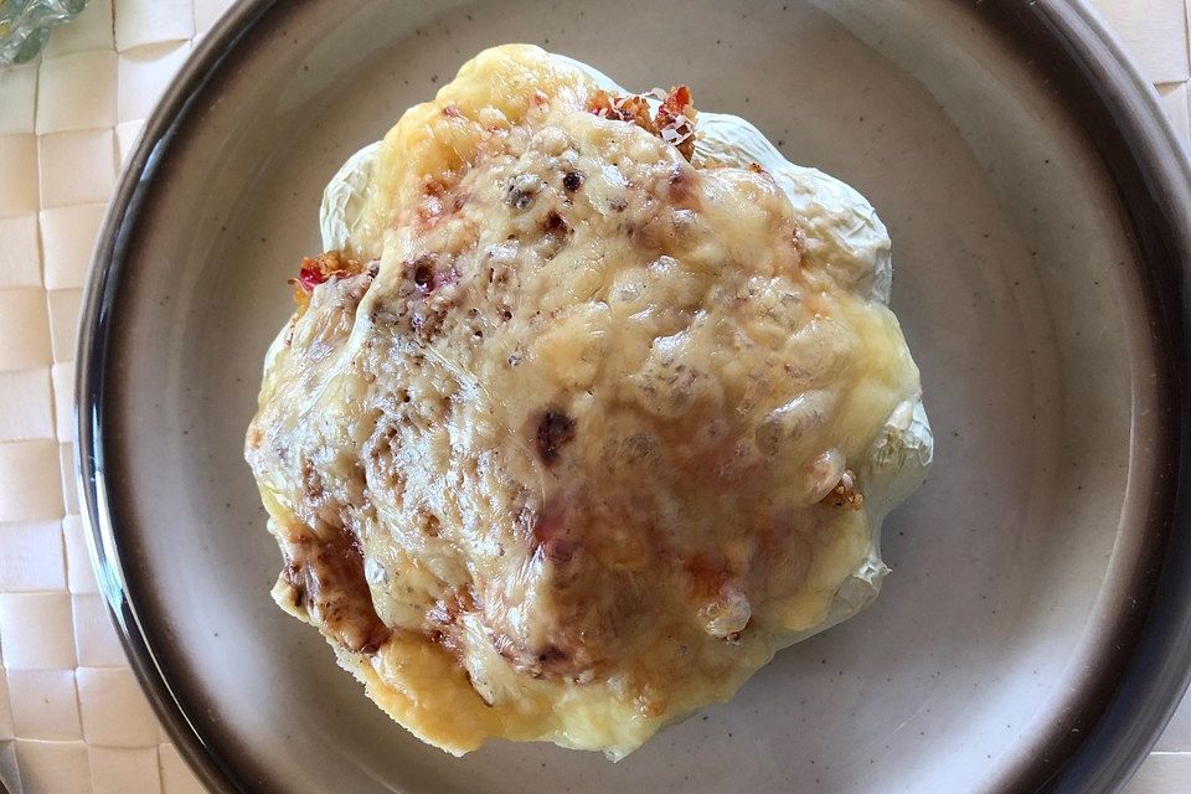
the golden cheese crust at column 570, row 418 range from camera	26.7 cm
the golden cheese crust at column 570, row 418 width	15.0 cm
